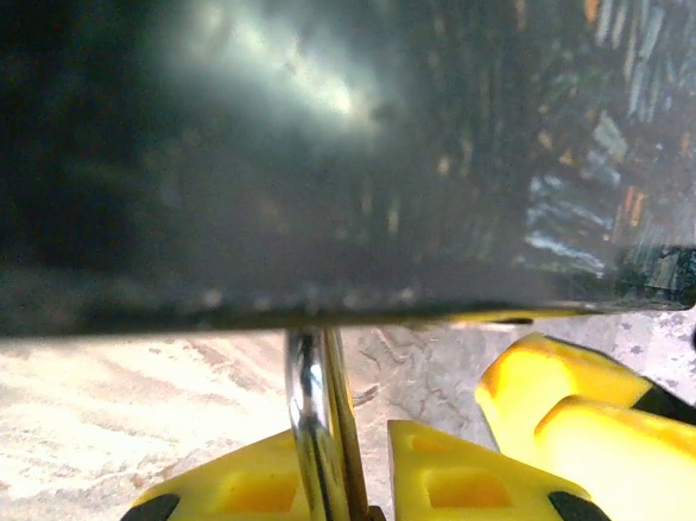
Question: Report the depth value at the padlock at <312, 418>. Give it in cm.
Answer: Around 5.5 cm.

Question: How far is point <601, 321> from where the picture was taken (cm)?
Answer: Around 47.3 cm.

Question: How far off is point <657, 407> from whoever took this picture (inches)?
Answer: Around 5.9 in.

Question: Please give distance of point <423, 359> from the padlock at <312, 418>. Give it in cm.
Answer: Around 16.3 cm.

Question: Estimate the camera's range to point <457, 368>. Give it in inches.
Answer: Around 9.4 in.

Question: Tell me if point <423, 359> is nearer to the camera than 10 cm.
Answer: No.

